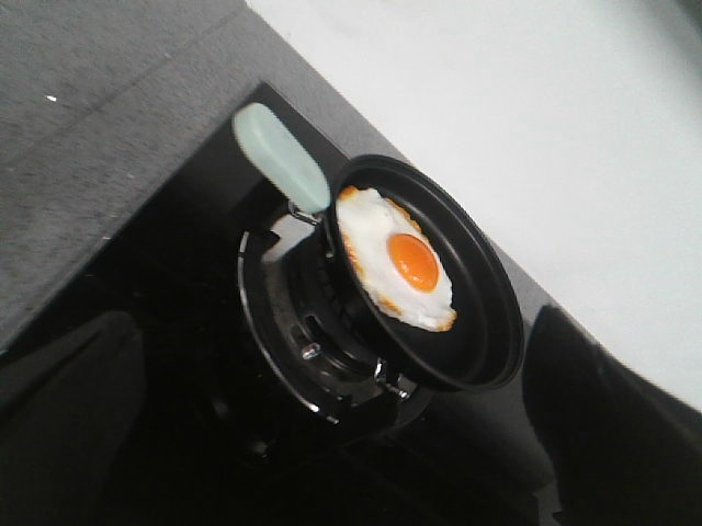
Let me know the depth of the black frying pan at pixel (483,318). Use cm. Answer in a sentence.
The z-distance from the camera to the black frying pan at pixel (483,318) is 38.1 centimeters.
Tell me the distance from the viewpoint to the fried egg at pixel (397,260). Use cm. Answer in a sentence.
The camera is separated from the fried egg at pixel (397,260) by 33.5 centimeters.
Depth reading at the surface at (381,138), in cm? Answer in a sentence.
Seen from the camera, the surface at (381,138) lies at a depth of 59.1 centimeters.
